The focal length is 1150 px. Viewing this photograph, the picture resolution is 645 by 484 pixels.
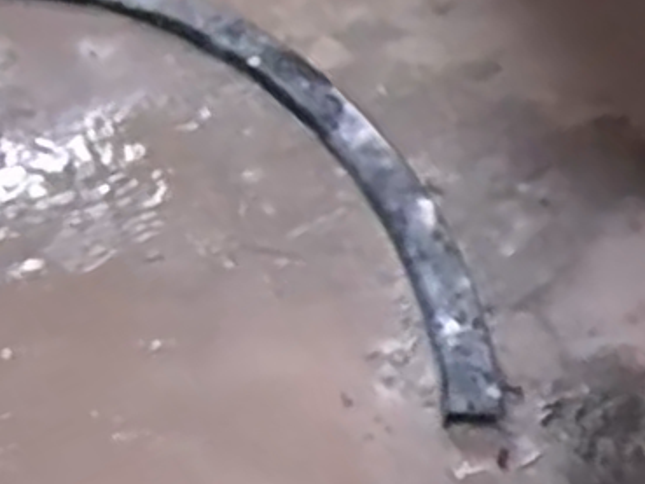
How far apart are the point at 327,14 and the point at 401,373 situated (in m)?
0.36

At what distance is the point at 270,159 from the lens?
99.1 centimetres

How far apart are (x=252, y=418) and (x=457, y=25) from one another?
43.2cm

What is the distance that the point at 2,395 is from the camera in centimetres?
86.4

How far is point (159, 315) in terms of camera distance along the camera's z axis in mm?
904

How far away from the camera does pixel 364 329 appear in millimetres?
916

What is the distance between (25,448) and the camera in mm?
841

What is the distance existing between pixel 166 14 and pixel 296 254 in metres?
0.27

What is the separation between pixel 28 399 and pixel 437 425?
1.013 ft

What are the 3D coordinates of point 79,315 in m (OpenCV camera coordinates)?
(-0.191, 0.058, 0.900)

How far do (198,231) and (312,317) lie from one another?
0.12 metres

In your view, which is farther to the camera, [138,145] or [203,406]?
[138,145]

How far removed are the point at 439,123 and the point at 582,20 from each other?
201mm

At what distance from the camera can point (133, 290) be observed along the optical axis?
91.2 cm

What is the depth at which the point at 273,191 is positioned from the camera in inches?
38.36

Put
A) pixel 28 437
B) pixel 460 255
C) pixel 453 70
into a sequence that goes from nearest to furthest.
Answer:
pixel 28 437, pixel 460 255, pixel 453 70

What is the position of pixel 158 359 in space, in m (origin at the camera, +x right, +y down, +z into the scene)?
(-0.126, 0.090, 0.882)

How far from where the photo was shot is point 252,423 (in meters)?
0.86

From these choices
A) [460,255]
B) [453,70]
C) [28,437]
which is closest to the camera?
[28,437]

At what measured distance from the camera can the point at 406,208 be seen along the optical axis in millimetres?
956

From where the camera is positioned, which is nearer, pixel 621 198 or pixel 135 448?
pixel 135 448

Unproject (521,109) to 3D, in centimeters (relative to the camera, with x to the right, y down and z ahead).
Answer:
(17.9, -12.0, 104.0)
